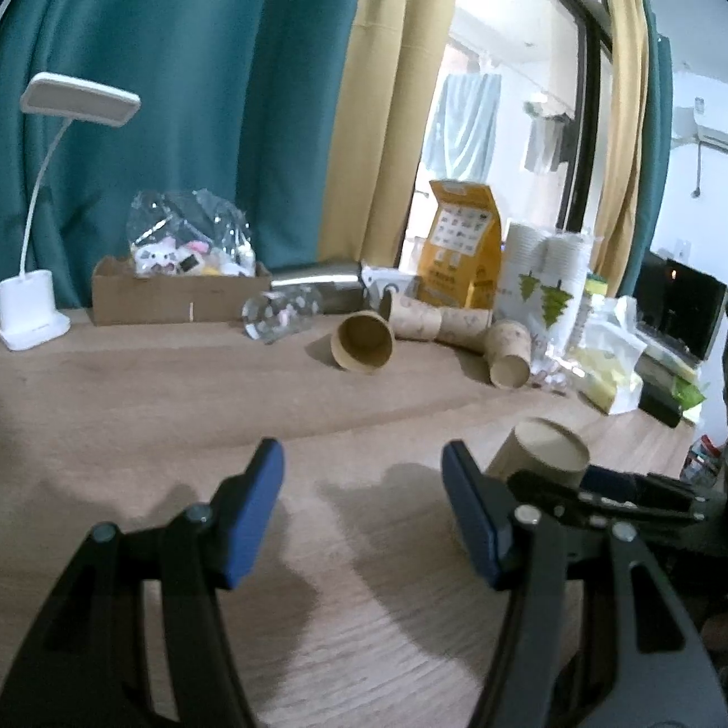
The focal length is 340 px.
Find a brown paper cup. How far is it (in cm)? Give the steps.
Position in the image: (363, 337)
Endpoints: (340, 366), (385, 321)
Apparent size = sqrt((385 - 340)^2 + (366 - 321)^2) = 64 px
Actual size: about 7.3 cm
Depth = focal length * actual size / apparent size = 340 * 7.3 / 64 = 38.8 cm
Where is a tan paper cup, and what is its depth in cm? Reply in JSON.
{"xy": [507, 342], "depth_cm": 41.2}
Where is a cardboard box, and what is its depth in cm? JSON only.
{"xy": [121, 297], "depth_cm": 36.4}
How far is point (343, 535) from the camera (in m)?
0.19
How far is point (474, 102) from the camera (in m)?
1.27
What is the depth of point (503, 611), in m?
0.15
